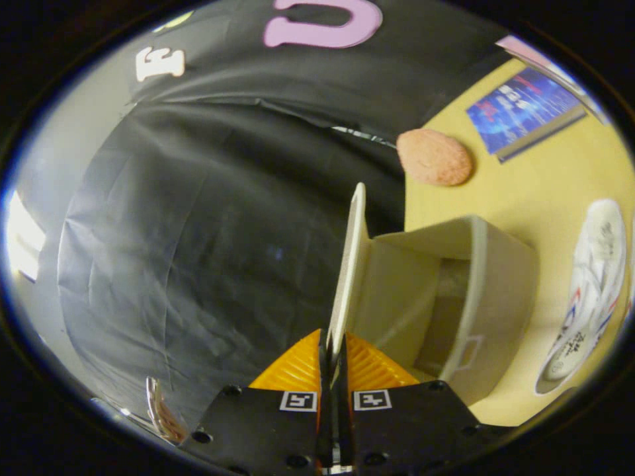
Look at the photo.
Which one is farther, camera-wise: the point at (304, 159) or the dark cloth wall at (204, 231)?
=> The point at (304, 159).
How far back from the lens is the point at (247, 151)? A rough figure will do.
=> 65 cm.
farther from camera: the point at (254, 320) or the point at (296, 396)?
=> The point at (254, 320).
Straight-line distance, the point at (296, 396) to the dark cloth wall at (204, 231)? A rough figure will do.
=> 61 cm.
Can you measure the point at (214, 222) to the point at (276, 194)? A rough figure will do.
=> 21 cm.
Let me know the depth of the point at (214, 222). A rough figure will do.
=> 58 cm.
